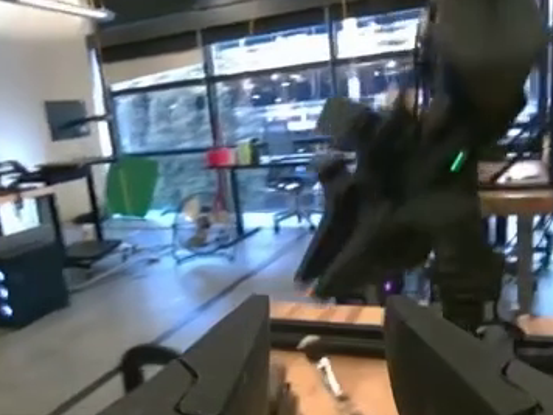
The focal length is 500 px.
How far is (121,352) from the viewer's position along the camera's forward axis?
2777mm

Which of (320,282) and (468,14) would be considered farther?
(320,282)

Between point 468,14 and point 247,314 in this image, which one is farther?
point 468,14

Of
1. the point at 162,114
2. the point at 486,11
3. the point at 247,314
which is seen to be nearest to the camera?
the point at 247,314

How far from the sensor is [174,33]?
16.547 ft

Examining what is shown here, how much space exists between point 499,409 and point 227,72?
5025 mm

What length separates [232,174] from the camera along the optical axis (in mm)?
4645

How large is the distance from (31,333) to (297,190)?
239.5cm

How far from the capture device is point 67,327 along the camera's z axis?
3.196 meters

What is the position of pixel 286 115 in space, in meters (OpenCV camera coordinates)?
(0.095, -0.841, 4.709)

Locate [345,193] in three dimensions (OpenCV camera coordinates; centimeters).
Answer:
(5.0, -1.0, 36.6)

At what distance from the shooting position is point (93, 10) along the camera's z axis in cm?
500.4

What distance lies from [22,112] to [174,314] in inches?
101.29

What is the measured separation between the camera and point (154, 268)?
14.134 ft

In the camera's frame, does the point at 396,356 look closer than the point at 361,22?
Yes

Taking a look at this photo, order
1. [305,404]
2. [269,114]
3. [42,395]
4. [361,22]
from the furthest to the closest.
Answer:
[269,114], [361,22], [42,395], [305,404]

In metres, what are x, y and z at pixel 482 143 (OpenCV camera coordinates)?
(0.140, -0.043, 0.343)

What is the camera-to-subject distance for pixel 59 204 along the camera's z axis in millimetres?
4425

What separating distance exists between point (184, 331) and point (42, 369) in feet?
2.539

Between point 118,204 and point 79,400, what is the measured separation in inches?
118.50

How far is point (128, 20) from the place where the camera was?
522.9cm

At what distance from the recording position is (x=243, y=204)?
15.484 feet

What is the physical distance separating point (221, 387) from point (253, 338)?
19 mm
